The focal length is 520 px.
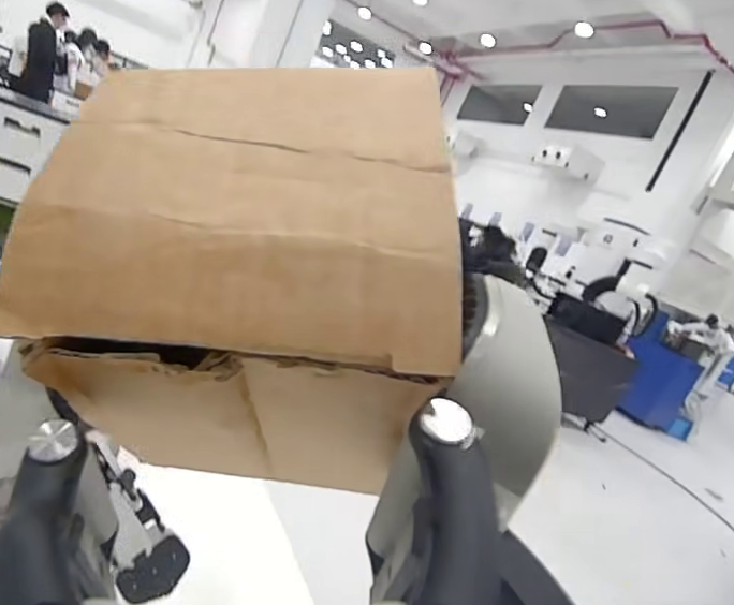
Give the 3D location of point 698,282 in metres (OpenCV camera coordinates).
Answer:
(3.926, -0.246, 6.755)

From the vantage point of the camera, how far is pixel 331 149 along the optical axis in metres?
0.096

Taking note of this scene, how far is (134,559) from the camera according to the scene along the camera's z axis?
36.9 cm

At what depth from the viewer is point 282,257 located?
8.1 centimetres

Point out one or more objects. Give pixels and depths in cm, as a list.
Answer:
- carton [232, 232]: 8.3 cm

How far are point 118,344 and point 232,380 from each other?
0.83 inches

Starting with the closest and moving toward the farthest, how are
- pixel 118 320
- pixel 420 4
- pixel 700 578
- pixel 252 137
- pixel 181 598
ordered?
pixel 118 320 < pixel 252 137 < pixel 181 598 < pixel 700 578 < pixel 420 4

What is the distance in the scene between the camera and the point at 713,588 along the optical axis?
2329 mm

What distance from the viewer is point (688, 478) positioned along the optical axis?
3.587m

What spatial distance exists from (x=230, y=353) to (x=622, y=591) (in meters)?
2.413

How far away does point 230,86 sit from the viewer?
0.107 m

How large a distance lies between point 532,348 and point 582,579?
7.464 ft

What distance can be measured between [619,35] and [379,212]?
306.67 inches

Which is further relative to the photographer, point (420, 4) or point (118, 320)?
point (420, 4)

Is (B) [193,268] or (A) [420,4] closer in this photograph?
(B) [193,268]

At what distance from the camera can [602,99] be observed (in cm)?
740.7

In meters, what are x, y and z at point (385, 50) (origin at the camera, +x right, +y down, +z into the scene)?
(0.256, -3.724, 7.671)

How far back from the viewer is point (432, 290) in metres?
0.081
